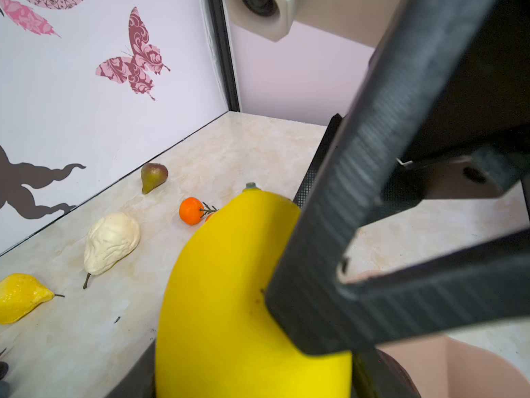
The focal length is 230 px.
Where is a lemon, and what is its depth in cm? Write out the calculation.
Position in the image: (20, 292)
Edges: (4, 279), (25, 314)
Apparent span = √((25 - 4)² + (314 - 279)²) = 41 px
True span ≈ 5.0 cm
Distance = focal length · true span / apparent span = 230 · 5.0 / 41 = 28.0 cm
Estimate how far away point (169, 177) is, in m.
0.522
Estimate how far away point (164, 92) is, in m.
0.637
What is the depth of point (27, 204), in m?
0.450
